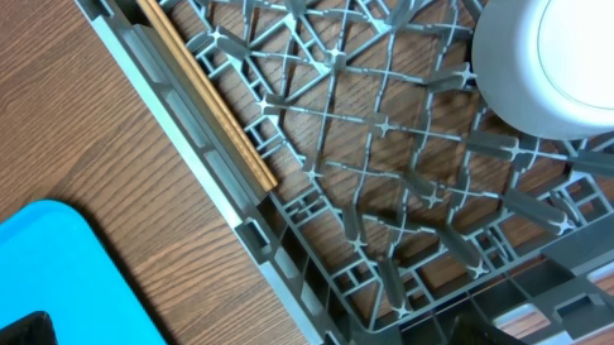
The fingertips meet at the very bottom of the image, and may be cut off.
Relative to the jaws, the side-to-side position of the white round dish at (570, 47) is 165 mm right.
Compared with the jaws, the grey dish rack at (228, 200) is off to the left.
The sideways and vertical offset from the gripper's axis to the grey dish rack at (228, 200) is 15 mm left and 46 mm down.
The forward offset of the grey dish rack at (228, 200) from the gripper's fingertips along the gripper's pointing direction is 162 mm.
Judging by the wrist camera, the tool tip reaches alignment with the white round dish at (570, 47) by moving up.
